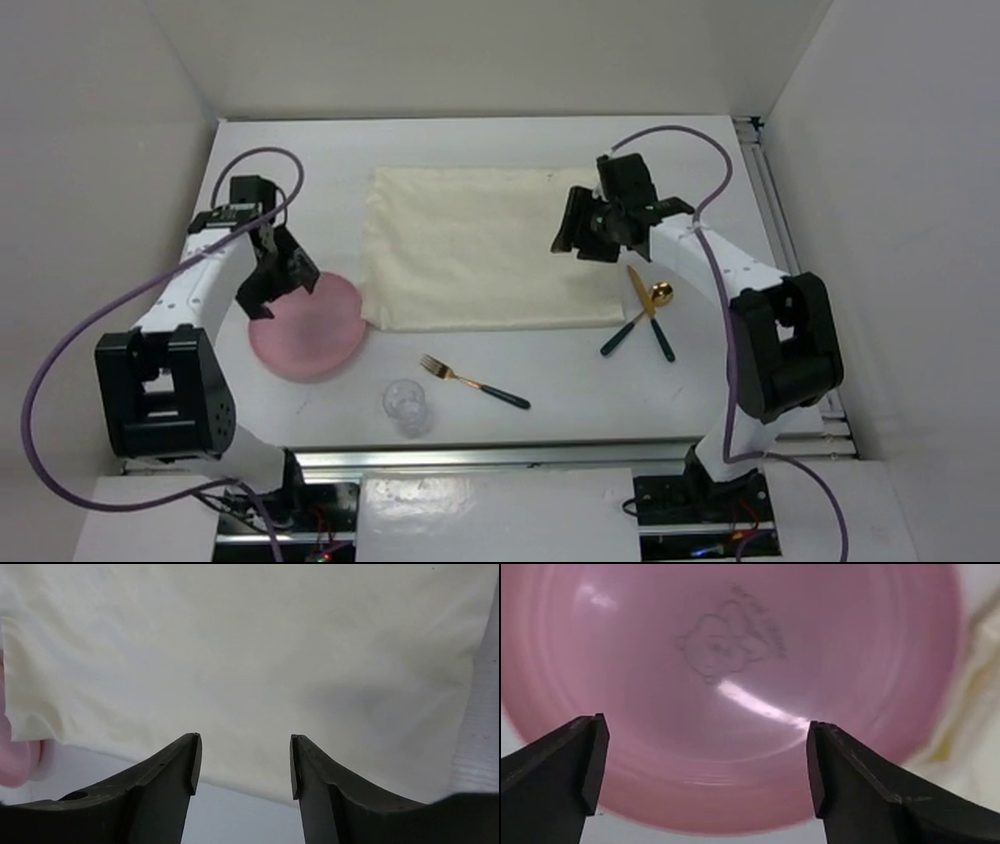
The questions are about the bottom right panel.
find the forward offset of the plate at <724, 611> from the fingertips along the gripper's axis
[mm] 80 millimeters from the fingertips.
